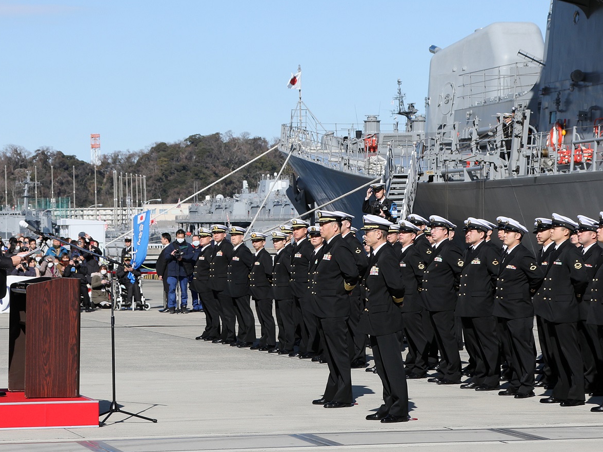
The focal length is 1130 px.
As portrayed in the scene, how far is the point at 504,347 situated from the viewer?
36.2ft

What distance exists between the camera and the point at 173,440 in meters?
7.73

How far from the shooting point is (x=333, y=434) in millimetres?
8130

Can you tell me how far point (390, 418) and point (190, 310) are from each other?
14.8 m

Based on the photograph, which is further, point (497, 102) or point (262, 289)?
point (497, 102)

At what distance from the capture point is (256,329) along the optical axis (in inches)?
730

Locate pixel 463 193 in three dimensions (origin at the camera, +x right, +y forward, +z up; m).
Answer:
(3.43, 24.07, 0.69)

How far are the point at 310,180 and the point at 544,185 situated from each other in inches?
845

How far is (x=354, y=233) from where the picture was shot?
9506 millimetres

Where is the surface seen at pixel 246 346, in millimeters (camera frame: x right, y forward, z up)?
(-762, 15771, -1686)

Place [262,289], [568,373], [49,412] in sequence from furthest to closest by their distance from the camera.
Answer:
1. [262,289]
2. [568,373]
3. [49,412]

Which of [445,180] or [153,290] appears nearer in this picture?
[445,180]

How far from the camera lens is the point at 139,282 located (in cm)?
2375

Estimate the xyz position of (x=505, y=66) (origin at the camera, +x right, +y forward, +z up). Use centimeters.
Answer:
(552, 3089, 431)

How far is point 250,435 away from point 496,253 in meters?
3.95

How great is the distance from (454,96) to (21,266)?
1357cm

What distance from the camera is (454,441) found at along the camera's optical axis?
7839mm

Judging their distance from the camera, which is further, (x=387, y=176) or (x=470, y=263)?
(x=387, y=176)

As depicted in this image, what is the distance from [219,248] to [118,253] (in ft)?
104

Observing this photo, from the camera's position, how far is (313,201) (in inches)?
1743

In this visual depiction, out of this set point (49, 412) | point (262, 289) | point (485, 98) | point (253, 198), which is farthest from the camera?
point (253, 198)

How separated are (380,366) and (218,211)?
54.9 metres

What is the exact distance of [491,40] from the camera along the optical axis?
31.9 meters
